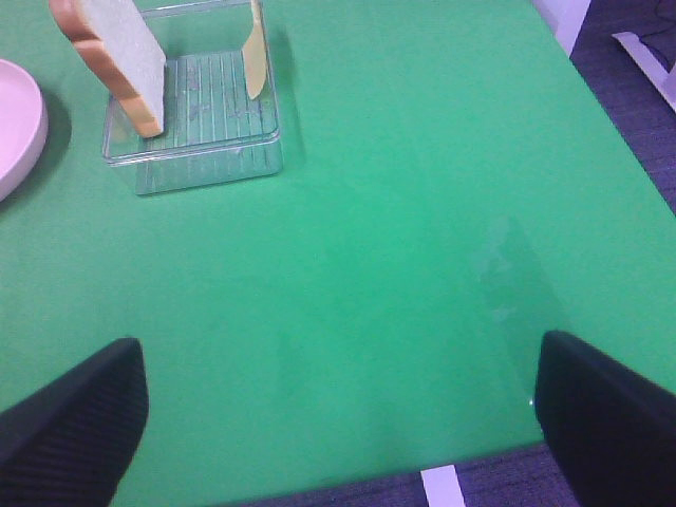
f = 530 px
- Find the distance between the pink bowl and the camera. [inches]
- 18.5 inches
